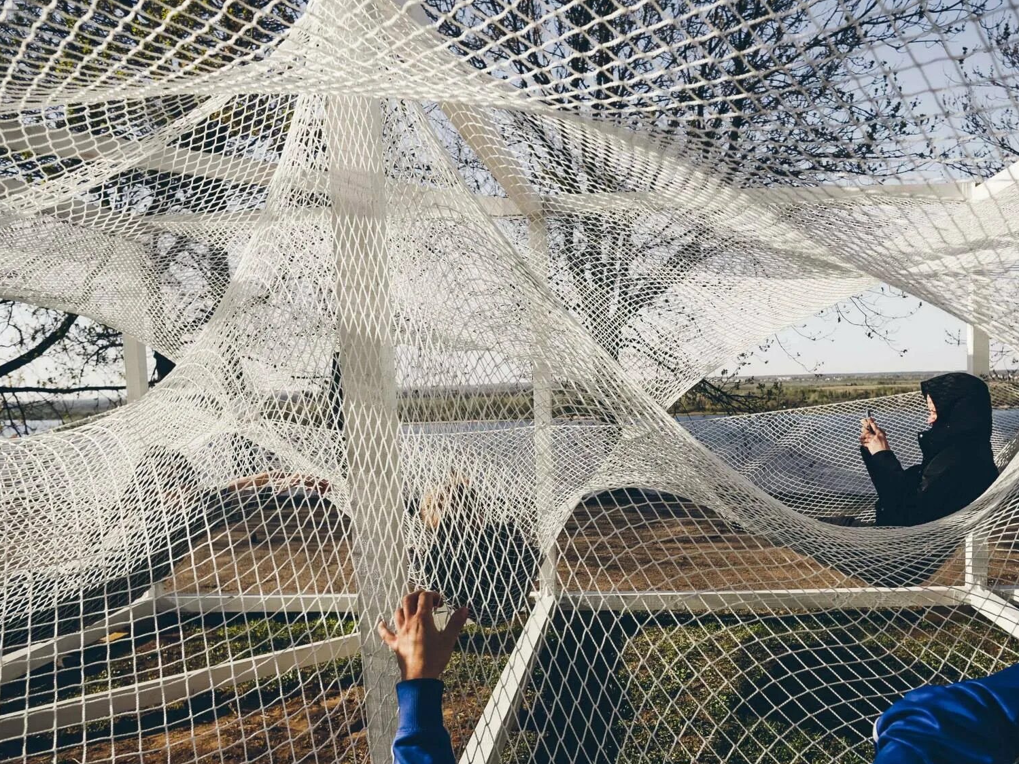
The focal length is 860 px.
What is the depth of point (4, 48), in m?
2.048
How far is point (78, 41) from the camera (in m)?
2.102
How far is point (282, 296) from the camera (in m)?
2.661
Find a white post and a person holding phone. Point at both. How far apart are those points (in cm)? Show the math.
White post: pixel (369, 396), depth ≈ 240.8 cm
Person holding phone: pixel (940, 455), depth ≈ 389.0 cm
Gap across the image ≈ 218.9 cm
Depth gap = 389.0 - 240.8 = 148.2 cm
Distance = √(gap across the image² + depth gap²) = √(218.9² + 148.2²) = 264.3 cm
